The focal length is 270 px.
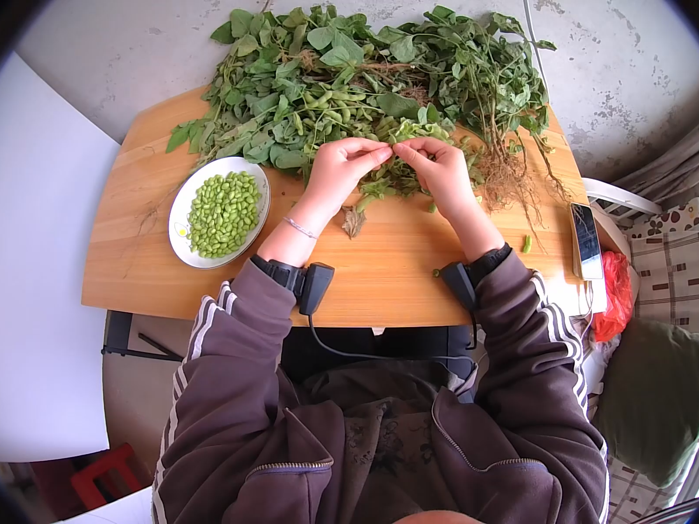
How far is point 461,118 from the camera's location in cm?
43.3

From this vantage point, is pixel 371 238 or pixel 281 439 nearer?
pixel 281 439

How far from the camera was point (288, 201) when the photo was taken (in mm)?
431

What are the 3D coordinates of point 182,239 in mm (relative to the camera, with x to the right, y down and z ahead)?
(-292, -42, 403)

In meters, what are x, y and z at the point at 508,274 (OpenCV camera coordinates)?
(0.201, 0.014, 0.297)

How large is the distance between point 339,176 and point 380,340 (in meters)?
0.39

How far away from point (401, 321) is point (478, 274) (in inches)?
5.05

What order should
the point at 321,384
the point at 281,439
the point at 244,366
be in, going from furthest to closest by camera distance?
1. the point at 321,384
2. the point at 244,366
3. the point at 281,439

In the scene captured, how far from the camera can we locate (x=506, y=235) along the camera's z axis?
1.282 ft

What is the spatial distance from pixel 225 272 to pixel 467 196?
363mm

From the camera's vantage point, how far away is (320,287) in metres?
0.34

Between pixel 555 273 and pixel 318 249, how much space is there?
0.41 meters

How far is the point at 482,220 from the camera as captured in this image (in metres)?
0.32

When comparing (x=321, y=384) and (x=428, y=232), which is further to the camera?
(x=321, y=384)

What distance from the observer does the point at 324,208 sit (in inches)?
13.10

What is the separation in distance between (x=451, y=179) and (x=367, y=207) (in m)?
0.14

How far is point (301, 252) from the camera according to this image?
34.1cm

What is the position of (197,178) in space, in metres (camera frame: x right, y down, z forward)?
(-0.282, -0.158, 0.425)

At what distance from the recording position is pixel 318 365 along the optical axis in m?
0.50

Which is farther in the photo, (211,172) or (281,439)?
(211,172)

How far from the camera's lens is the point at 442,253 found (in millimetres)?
391

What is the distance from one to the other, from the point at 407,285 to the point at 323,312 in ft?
0.41

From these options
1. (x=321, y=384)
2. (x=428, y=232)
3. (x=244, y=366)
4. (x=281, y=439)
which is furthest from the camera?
(x=321, y=384)
